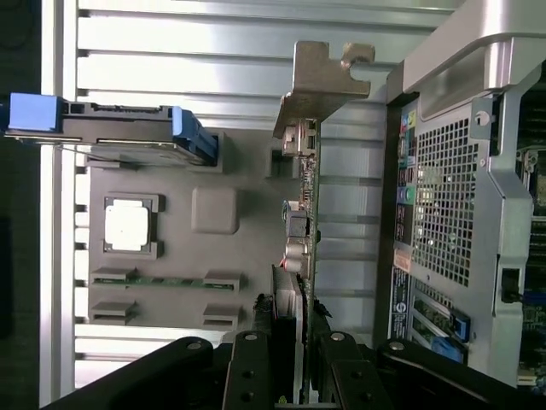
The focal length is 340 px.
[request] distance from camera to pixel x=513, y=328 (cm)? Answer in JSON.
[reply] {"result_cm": 18.7}
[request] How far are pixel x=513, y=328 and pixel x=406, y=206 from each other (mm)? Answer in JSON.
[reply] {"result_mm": 140}
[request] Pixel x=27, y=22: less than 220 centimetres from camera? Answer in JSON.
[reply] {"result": true}
